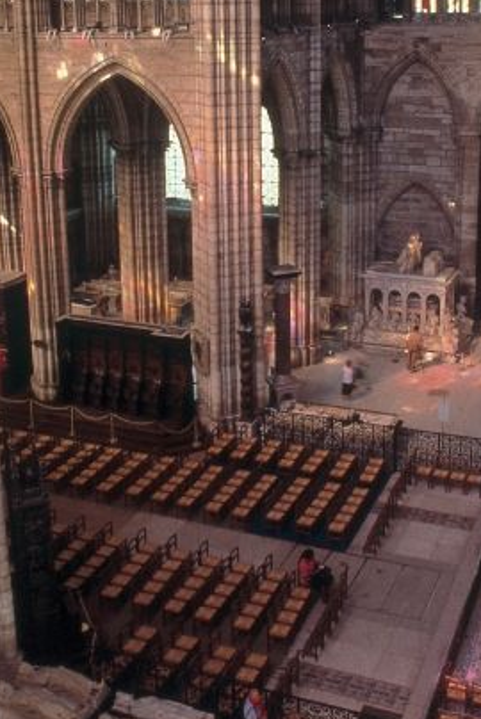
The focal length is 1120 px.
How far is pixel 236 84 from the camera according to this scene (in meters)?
22.5

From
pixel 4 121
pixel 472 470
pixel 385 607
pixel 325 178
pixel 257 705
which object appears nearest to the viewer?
pixel 257 705

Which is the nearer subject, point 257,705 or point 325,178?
point 257,705

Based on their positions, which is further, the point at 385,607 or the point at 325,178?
the point at 325,178

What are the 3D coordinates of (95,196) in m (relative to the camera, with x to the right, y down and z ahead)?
(-4.63, -5.20, 35.45)

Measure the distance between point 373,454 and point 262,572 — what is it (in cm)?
550

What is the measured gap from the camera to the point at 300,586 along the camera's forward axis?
18.2 meters

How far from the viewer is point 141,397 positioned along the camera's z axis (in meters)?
26.0

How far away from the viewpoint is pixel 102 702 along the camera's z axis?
14878 millimetres

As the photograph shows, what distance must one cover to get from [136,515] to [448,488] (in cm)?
606

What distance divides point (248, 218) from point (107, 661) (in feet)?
33.7

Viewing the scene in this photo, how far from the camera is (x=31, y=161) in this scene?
2634 cm

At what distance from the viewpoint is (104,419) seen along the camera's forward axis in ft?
81.0

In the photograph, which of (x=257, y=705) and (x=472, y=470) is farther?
(x=472, y=470)

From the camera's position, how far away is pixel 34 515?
1632cm

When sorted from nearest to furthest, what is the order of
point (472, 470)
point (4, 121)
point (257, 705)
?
point (257, 705)
point (472, 470)
point (4, 121)

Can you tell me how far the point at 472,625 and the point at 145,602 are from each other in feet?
16.7

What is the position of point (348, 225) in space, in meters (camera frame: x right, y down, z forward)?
(3.02, -3.76, 31.00)

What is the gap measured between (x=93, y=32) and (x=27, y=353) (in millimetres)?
7854

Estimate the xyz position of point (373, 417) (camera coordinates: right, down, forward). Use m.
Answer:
(2.94, 1.26, 24.92)

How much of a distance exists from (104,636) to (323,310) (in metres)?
15.3

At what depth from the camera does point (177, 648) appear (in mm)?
16593

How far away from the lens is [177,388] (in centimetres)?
2570
